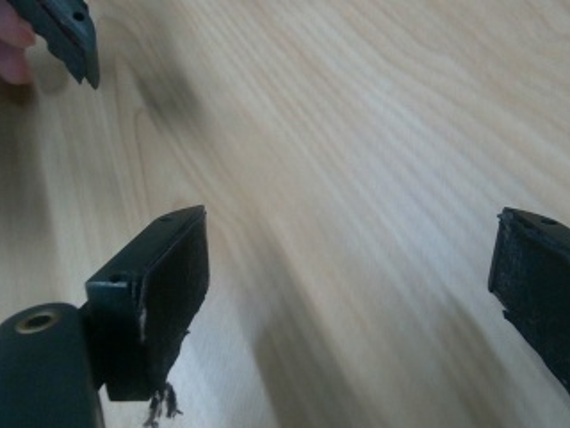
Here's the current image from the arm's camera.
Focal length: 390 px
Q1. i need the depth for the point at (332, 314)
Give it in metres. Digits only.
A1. 0.120

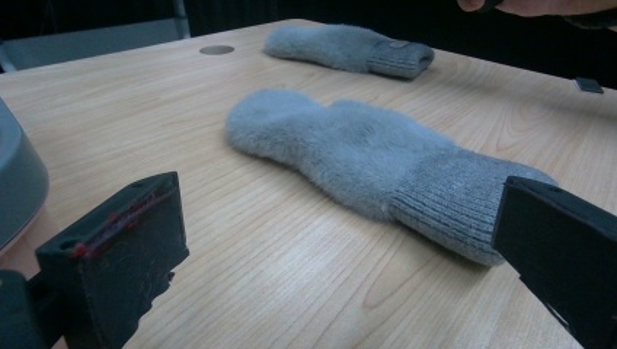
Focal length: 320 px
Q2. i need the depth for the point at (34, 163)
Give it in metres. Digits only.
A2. 0.086

